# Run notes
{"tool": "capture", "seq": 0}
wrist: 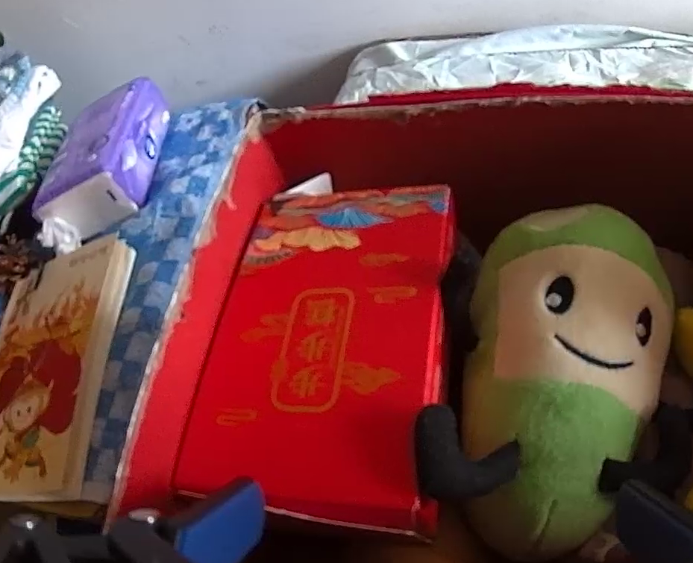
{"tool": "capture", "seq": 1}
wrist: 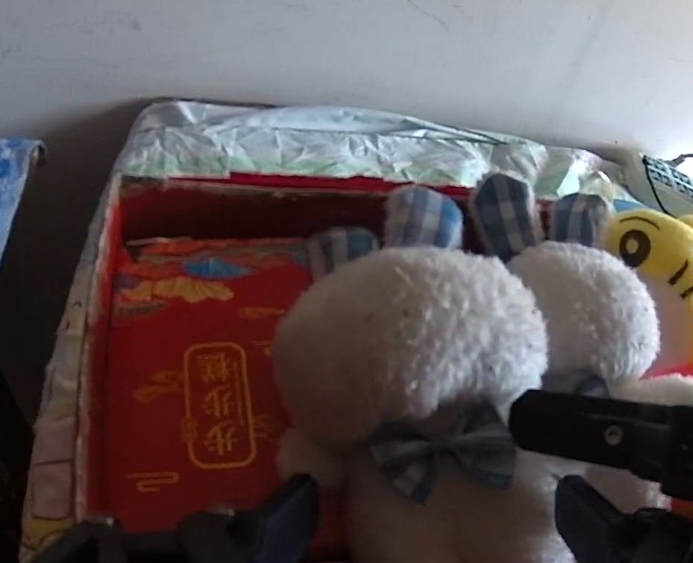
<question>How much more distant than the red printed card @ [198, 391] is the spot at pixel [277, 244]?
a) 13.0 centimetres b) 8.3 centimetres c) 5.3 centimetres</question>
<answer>c) 5.3 centimetres</answer>
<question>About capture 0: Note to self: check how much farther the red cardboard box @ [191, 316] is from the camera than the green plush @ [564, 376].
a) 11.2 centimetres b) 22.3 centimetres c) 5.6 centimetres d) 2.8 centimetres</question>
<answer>d) 2.8 centimetres</answer>
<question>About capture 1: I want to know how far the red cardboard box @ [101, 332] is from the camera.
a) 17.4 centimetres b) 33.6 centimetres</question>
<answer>a) 17.4 centimetres</answer>
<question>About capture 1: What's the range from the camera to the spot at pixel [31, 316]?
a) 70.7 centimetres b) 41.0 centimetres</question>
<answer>a) 70.7 centimetres</answer>
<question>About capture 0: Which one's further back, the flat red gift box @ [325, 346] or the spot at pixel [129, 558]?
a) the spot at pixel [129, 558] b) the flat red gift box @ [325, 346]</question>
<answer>b) the flat red gift box @ [325, 346]</answer>
